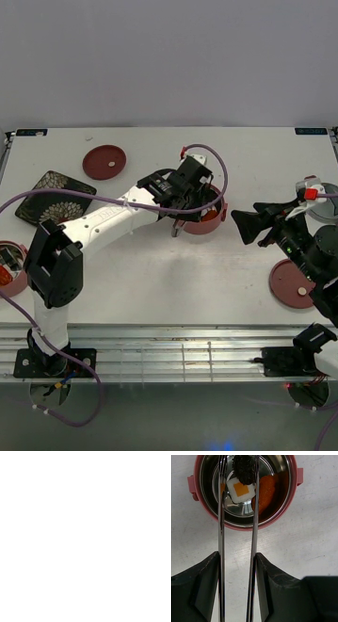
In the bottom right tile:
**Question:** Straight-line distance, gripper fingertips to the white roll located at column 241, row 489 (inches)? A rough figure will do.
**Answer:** Approximately 5 in

